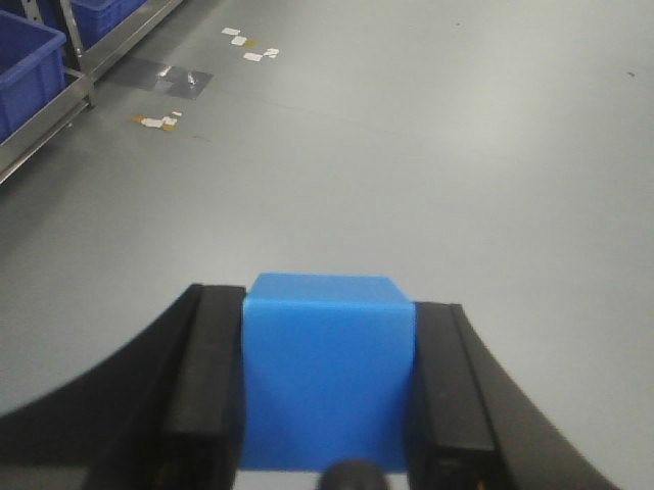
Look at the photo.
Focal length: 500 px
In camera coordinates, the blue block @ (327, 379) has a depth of eleven centimetres.
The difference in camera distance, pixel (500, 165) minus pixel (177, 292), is thirty-seven centimetres.
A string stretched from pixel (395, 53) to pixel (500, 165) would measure seventy centimetres.
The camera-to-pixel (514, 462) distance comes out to seven centimetres.
